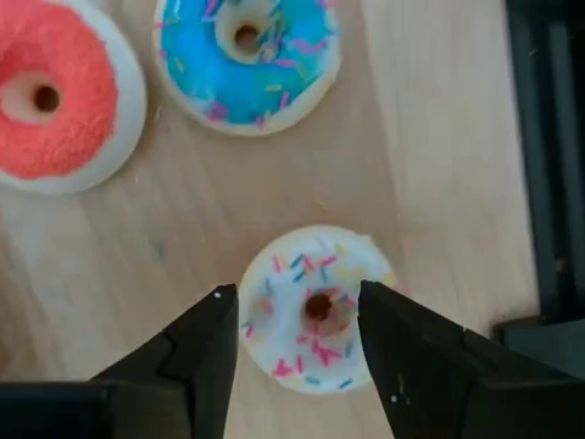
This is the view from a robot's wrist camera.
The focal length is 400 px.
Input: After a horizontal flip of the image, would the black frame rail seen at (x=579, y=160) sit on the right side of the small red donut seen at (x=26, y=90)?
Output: no
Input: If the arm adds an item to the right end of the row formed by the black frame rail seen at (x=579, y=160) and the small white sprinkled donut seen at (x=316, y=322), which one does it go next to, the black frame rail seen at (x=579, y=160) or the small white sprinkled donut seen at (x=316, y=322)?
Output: the black frame rail
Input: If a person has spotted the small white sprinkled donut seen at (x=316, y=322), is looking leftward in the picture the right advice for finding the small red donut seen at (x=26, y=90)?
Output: yes
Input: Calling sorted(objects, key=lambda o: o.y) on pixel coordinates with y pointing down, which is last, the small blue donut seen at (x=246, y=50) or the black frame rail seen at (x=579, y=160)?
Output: the black frame rail
